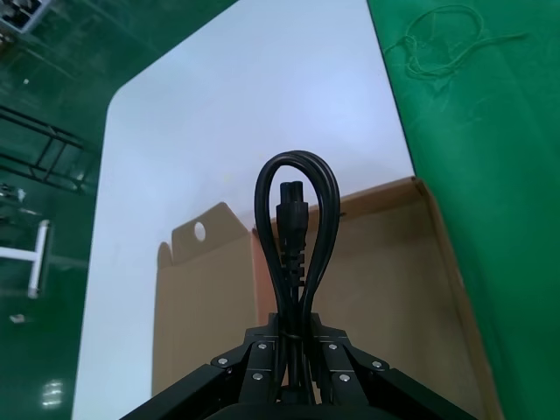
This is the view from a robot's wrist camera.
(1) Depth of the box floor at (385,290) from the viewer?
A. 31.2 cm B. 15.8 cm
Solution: A.
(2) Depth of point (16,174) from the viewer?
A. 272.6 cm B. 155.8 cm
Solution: A.
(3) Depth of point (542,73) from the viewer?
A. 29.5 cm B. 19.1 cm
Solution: A.
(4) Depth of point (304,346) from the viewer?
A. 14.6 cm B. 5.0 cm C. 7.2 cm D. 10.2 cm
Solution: A.
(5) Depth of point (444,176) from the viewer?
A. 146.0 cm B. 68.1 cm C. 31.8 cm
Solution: C.
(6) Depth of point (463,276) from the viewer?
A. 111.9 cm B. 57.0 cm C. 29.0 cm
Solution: C.
